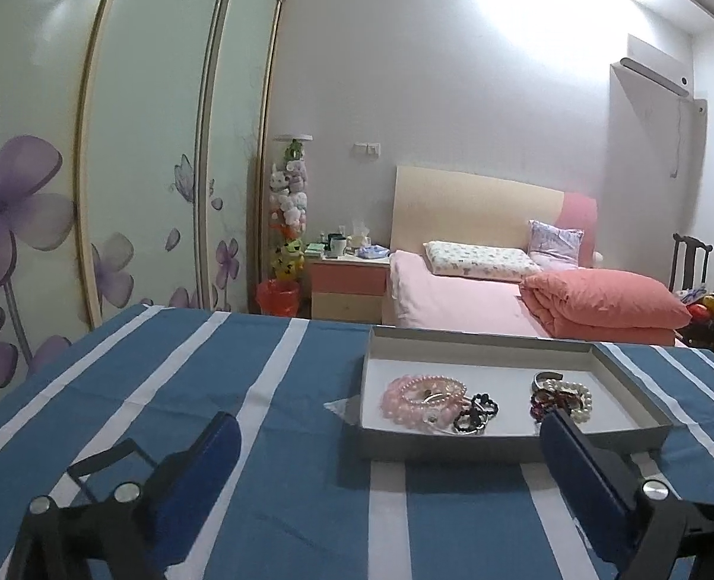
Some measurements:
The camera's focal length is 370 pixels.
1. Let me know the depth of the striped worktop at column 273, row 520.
0.21 m
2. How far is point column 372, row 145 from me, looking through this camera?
2.21 m
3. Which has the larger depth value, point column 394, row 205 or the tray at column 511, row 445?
point column 394, row 205
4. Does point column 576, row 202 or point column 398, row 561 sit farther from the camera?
point column 576, row 202
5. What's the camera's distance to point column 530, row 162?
2.17 m
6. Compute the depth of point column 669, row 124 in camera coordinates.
1.95 m
